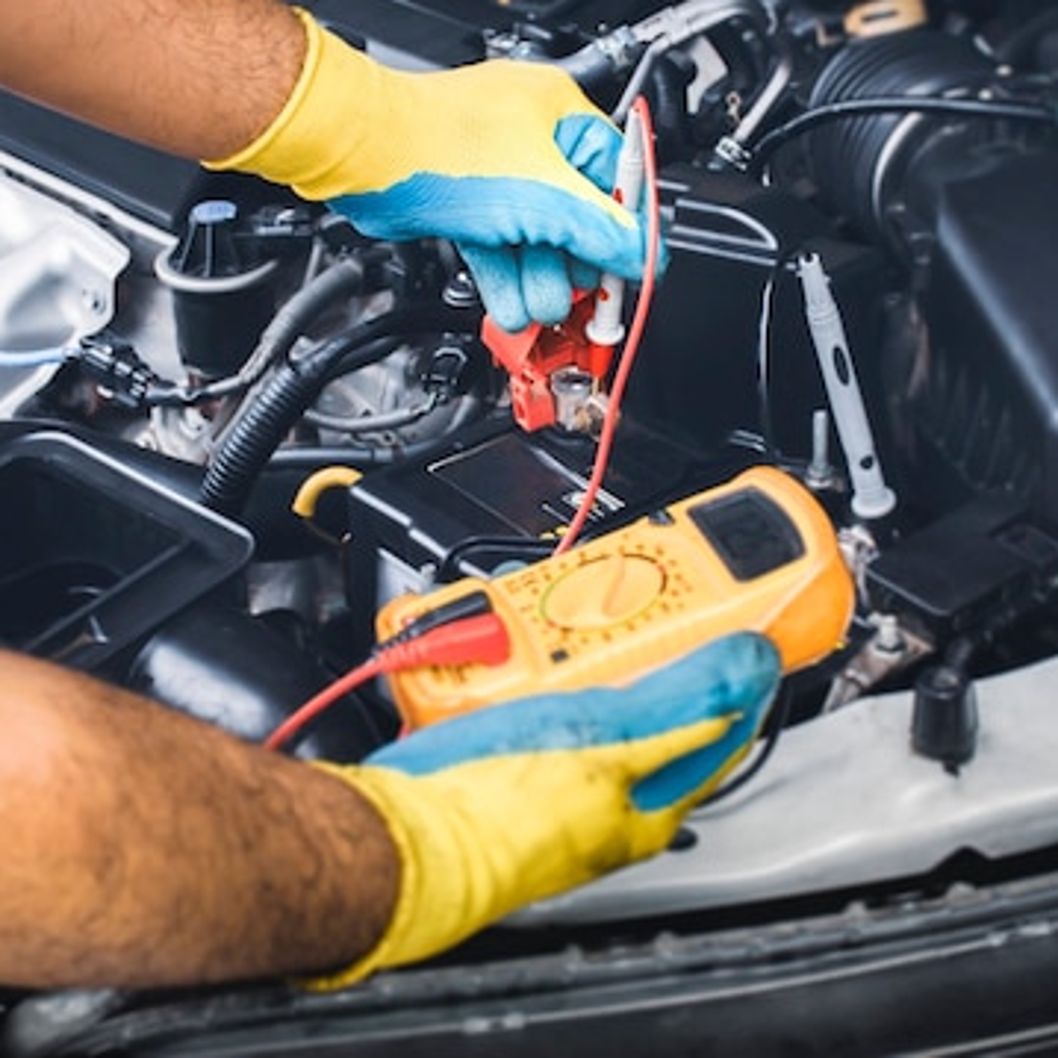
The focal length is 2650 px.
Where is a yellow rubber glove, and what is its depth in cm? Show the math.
Pixel: (552, 794)
Endpoints: (310, 982), (776, 670)
Size in pixels = sqrt((776 - 310)^2 + (982 - 670)^2) = 561 px
Actual size ≈ 20.6 cm
Depth = focal length * actual size / size in pixels = 2650 * 20.6 / 561 = 97.3 cm
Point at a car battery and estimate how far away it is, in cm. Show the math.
Pixel: (508, 502)
Endpoints: (352, 546), (755, 452)
Size in pixels = sqrt((755 - 352)^2 + (546 - 452)^2) = 414 px
Actual size ≈ 18.4 cm
Depth = focal length * actual size / size in pixels = 2650 * 18.4 / 414 = 117.8 cm
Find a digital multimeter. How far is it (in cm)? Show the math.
Pixel: (646, 596)
Endpoints: (393, 679), (835, 543)
Size in pixels = sqrt((835 - 393)^2 + (679 - 543)^2) = 462 px
Actual size ≈ 18.4 cm
Depth = focal length * actual size / size in pixels = 2650 * 18.4 / 462 = 105.5 cm
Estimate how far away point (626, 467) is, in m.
1.192
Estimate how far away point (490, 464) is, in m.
1.198
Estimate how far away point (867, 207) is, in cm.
133.2
